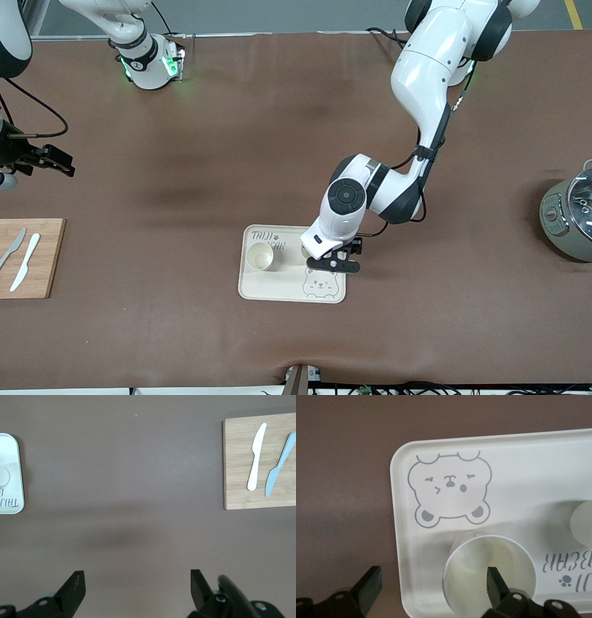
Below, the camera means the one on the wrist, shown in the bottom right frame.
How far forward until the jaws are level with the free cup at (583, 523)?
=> About 0.036 metres, forward only.
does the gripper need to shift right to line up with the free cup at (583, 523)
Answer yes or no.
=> Yes.
